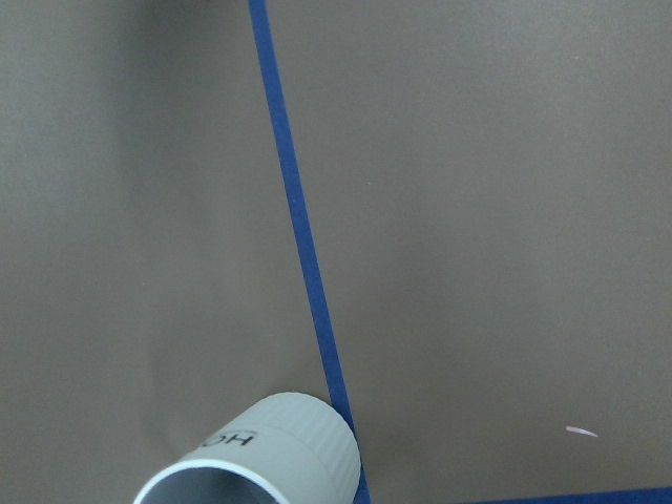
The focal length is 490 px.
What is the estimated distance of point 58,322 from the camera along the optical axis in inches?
12.53

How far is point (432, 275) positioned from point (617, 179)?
0.101m

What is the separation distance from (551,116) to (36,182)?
316mm

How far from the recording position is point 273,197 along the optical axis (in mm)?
279

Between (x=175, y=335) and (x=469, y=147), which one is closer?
(x=469, y=147)

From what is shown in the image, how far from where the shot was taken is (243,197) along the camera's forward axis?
11.18 inches

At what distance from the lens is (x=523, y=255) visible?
24.8 cm

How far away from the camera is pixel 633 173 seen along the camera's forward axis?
23.4 cm

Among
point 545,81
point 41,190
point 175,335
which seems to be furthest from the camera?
point 41,190

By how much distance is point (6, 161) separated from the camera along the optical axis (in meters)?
0.325

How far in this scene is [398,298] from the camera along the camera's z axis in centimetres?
26.4

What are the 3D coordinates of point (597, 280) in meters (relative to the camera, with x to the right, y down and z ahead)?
(0.129, 0.015, 0.240)

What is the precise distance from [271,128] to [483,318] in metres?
0.157

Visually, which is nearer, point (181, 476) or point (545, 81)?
point (181, 476)

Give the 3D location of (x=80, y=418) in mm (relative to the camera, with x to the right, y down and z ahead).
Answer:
(-168, 110, 316)

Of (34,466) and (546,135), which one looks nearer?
(546,135)

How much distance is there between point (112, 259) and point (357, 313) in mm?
160

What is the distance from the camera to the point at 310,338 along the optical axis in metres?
0.276

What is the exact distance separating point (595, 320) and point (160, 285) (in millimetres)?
245

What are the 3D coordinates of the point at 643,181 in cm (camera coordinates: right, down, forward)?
(14.7, -3.3, 23.4)

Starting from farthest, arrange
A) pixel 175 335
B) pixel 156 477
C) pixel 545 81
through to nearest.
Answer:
pixel 175 335
pixel 545 81
pixel 156 477

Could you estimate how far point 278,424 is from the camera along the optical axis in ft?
0.755
